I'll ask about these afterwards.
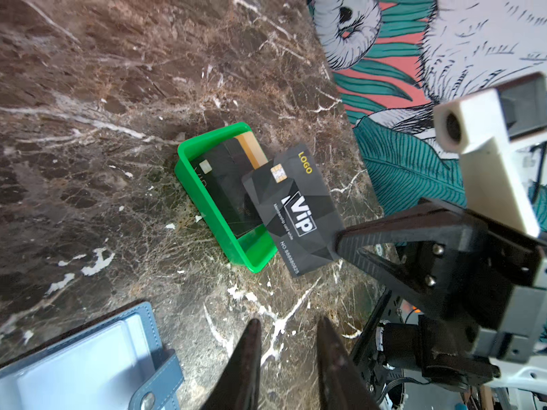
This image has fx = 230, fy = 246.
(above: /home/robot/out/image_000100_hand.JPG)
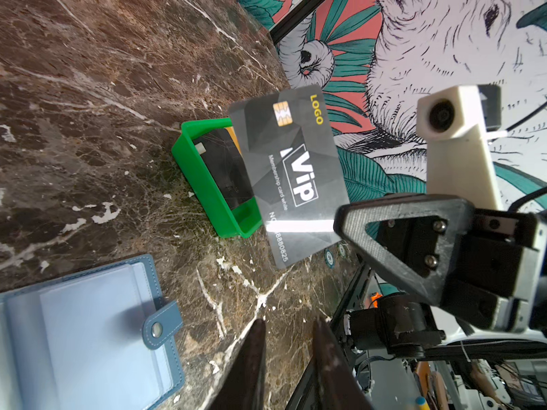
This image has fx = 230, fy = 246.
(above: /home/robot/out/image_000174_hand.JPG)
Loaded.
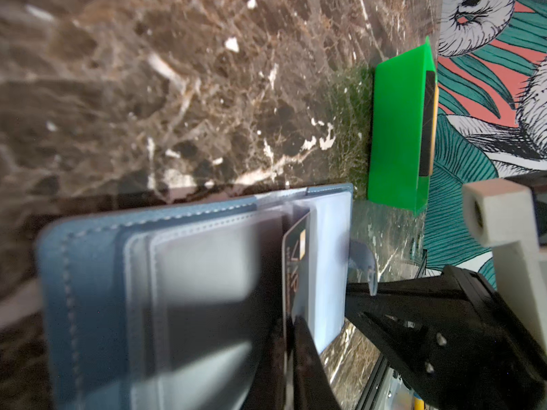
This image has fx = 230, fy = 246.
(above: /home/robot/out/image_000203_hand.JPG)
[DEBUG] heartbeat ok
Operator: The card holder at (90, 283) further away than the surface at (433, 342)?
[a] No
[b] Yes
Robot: [a] No
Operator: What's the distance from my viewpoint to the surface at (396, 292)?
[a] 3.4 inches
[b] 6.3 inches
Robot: [b] 6.3 inches
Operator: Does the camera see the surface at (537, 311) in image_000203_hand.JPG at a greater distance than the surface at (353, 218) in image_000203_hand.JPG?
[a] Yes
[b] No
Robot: [b] No
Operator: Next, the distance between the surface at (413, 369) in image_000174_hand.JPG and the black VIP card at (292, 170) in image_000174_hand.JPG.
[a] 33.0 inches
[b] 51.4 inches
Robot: [a] 33.0 inches
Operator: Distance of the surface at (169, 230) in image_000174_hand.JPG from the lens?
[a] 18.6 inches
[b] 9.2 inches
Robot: [b] 9.2 inches
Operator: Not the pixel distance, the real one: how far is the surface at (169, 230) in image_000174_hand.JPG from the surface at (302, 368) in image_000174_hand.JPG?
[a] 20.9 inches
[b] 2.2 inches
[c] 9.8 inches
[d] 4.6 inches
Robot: [c] 9.8 inches
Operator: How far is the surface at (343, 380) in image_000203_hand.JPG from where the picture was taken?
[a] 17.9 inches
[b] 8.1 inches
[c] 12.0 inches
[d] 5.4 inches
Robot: [b] 8.1 inches
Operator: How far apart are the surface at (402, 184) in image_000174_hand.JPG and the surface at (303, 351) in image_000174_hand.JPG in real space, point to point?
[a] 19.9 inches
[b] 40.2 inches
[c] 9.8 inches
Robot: [a] 19.9 inches
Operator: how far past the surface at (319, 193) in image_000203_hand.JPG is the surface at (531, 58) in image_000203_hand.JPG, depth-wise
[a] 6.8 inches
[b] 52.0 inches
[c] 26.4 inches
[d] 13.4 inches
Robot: [d] 13.4 inches
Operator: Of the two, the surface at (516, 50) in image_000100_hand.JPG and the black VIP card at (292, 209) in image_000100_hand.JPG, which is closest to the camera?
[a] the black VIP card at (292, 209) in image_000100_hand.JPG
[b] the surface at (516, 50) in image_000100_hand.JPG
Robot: [a] the black VIP card at (292, 209) in image_000100_hand.JPG
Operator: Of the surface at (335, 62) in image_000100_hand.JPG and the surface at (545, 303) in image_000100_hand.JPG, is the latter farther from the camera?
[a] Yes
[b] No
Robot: [b] No
